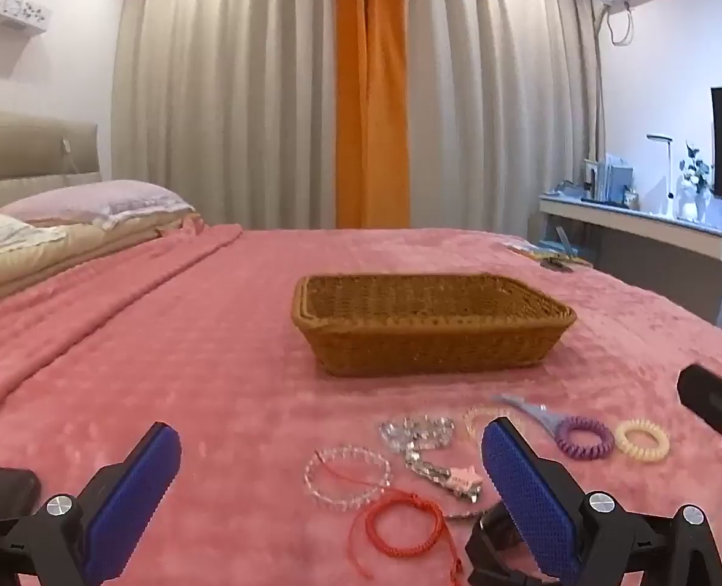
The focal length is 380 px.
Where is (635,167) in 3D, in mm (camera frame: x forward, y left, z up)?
(1785, -1705, 803)

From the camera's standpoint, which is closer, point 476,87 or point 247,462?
point 247,462

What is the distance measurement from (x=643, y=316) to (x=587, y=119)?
7.297 feet

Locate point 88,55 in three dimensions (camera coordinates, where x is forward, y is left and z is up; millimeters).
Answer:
(1392, 1484, 1395)

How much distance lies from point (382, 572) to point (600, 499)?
13.2cm

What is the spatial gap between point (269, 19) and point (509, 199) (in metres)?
1.807

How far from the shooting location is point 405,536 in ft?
0.562

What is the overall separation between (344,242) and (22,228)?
36.19 inches

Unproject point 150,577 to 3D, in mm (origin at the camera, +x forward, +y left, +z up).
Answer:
(124, 101, -138)

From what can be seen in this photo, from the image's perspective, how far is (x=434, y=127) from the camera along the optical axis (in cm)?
204.4

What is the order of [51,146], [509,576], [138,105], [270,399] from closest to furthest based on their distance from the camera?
[509,576] → [270,399] → [51,146] → [138,105]

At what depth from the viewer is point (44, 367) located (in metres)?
0.317

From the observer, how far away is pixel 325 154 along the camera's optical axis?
1997mm

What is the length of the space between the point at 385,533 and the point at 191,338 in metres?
0.342

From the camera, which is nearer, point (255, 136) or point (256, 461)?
point (256, 461)

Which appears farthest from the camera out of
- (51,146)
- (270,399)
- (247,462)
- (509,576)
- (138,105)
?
(138,105)

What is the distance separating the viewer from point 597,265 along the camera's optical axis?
2.139 meters

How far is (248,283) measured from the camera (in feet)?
2.217

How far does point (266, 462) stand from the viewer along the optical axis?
0.743 feet

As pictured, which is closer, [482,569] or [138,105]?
[482,569]

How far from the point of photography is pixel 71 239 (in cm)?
64.4

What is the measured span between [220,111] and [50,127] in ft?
3.300

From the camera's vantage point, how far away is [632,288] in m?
0.751
